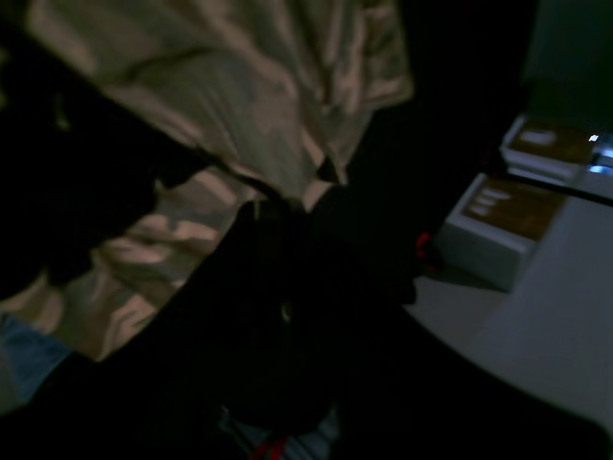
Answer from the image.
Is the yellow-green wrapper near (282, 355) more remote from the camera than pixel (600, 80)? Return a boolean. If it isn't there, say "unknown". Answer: unknown
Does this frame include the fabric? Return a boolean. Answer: True
